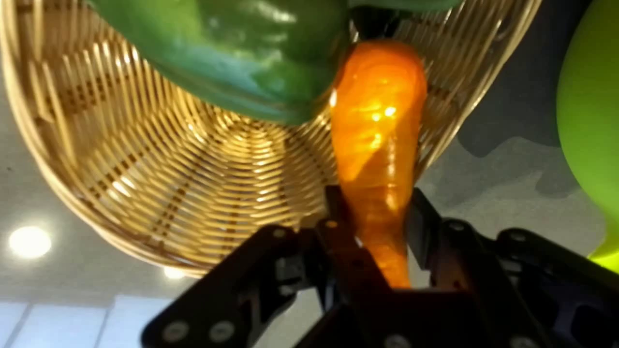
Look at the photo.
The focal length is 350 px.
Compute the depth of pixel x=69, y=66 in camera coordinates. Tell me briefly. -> Around 132 mm.
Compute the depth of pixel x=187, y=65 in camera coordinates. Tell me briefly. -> Around 103 mm.
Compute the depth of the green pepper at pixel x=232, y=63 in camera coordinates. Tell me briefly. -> Around 98 mm.
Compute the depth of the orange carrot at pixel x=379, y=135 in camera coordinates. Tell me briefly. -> Around 136 mm.
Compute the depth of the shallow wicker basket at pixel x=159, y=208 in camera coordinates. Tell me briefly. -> Around 168 mm.
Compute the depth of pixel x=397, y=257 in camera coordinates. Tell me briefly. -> Around 142 mm.
